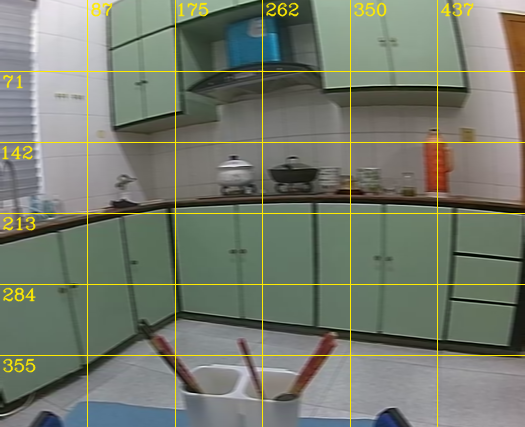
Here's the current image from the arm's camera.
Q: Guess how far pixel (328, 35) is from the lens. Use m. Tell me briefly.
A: The z-distance from the camera to pixel (328, 35) is 1.99 meters.
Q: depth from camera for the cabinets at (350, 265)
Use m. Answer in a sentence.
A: Along the camera's viewing axis, the cabinets at (350, 265) are 1.98 meters out.
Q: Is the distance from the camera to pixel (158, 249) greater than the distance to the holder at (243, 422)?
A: yep
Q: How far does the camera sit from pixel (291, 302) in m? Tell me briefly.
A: Along the camera's viewing axis, pixel (291, 302) is 2.14 meters out.
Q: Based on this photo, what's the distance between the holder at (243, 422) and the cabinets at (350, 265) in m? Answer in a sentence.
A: Taking depth into account, the holder at (243, 422) and the cabinets at (350, 265) are 1.62 meters apart.
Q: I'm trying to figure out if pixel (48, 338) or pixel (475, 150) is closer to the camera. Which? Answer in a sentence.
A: Of the two, pixel (48, 338) and pixel (475, 150), the one nearest the camera is pixel (48, 338).
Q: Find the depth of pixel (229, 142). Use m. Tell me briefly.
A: The camera depth at pixel (229, 142) is 2.80 meters.
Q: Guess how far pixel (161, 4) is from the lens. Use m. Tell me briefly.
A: Measured from the camera, pixel (161, 4) is 2.39 meters away.
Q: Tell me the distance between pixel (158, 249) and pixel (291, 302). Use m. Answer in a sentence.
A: A straight line from pixel (158, 249) to pixel (291, 302) would be 0.87 meters long.
